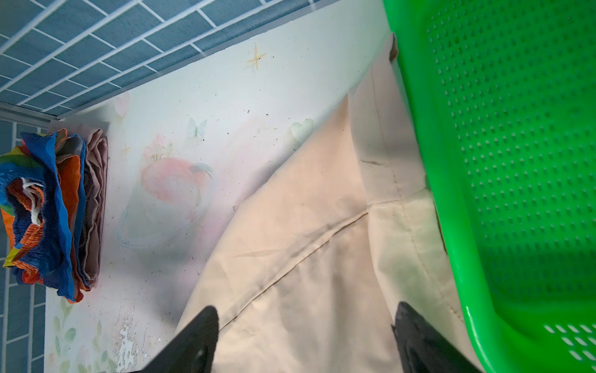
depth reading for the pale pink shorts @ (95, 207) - 43.1 centimetres
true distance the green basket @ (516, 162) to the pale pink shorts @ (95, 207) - 67.5 centimetres
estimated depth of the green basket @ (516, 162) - 20.0 centimetres
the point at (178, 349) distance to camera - 6.9 centimetres
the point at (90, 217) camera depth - 43.1 centimetres
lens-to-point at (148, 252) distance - 38.7 centimetres
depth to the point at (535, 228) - 19.2 centimetres
